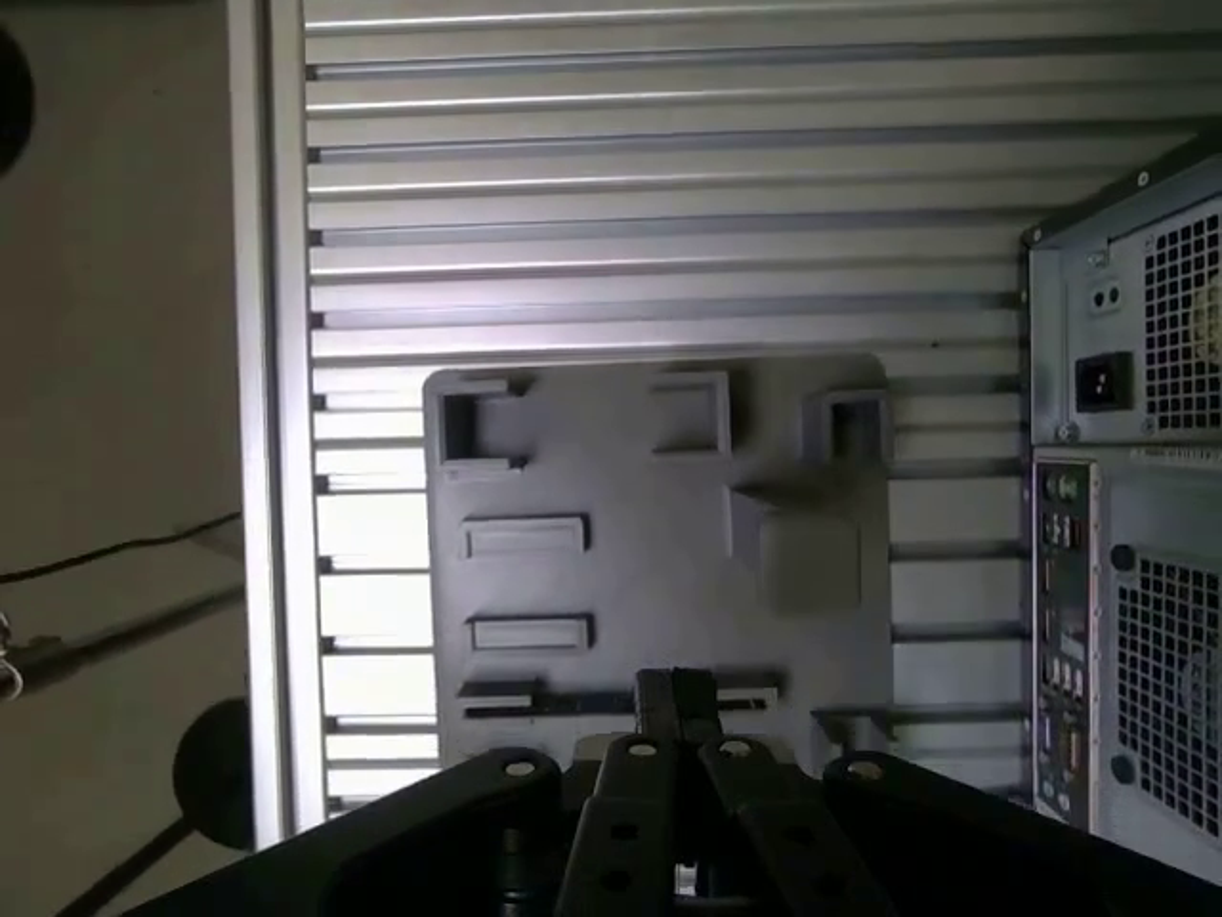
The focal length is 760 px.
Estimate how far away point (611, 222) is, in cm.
35.9
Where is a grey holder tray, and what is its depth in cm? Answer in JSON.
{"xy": [631, 480], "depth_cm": 35.4}
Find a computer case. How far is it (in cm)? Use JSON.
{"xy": [1127, 575], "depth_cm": 28.2}
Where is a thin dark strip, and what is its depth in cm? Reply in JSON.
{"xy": [575, 702], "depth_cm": 35.4}
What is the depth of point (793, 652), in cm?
35.6
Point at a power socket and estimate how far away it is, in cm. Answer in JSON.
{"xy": [1102, 383], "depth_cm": 31.5}
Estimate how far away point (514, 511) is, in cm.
35.5
